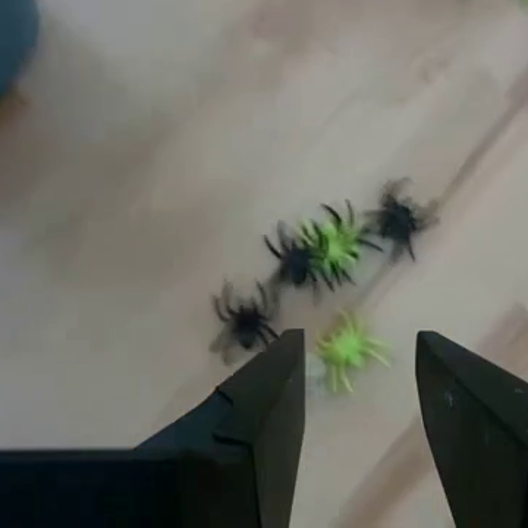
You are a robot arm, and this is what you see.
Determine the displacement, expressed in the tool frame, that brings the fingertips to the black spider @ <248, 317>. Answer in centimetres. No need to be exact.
left: 4 cm / down: 3 cm / forward: 7 cm
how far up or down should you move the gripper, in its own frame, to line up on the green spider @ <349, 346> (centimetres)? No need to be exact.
down: 4 cm
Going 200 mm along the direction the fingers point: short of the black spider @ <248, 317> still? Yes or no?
no
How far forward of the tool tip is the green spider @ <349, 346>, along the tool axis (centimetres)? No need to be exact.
approximately 8 cm
